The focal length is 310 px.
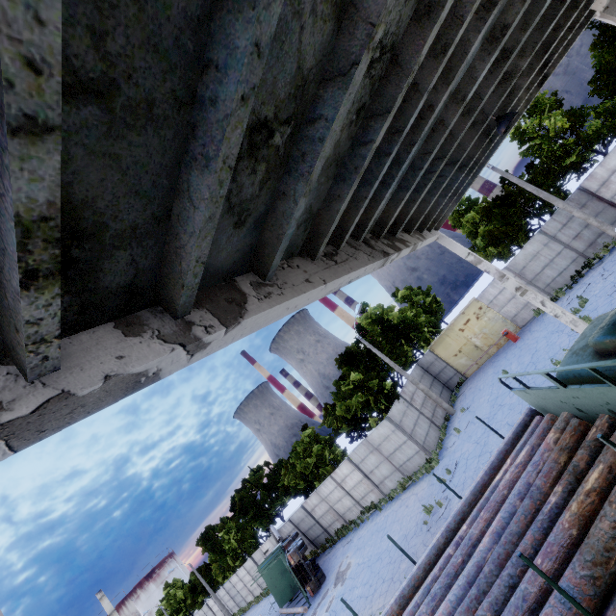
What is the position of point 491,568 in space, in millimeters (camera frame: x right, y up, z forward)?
(2460, -3494, 4133)

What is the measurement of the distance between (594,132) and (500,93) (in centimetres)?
2021

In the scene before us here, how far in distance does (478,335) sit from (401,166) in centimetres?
2261

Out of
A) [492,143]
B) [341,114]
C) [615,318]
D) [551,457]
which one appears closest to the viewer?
[341,114]

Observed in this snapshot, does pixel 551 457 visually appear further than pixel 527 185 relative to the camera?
No

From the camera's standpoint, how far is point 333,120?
2.67 m

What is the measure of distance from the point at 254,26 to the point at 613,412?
20.0 ft

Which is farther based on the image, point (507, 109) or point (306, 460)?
point (306, 460)

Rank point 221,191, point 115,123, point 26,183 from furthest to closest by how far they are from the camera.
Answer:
point 221,191 > point 115,123 > point 26,183

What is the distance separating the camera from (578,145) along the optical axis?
21141 millimetres

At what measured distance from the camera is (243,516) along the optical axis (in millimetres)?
35125

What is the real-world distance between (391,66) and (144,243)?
3300 millimetres

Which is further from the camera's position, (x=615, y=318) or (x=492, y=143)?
(x=492, y=143)

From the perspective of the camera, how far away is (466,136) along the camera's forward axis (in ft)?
25.3

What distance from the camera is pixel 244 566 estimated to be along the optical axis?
36.6m

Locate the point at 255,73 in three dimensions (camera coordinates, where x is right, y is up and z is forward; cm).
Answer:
(-29, 128, 168)

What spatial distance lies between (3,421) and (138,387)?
2.45 ft

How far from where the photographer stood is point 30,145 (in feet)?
3.56

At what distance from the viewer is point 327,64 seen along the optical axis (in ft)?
8.42

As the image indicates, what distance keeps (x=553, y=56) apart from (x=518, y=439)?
9.71 metres

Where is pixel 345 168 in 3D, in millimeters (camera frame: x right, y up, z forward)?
(482, 1808, 4004)

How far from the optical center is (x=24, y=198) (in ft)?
3.83

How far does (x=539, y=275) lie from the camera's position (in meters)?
21.2
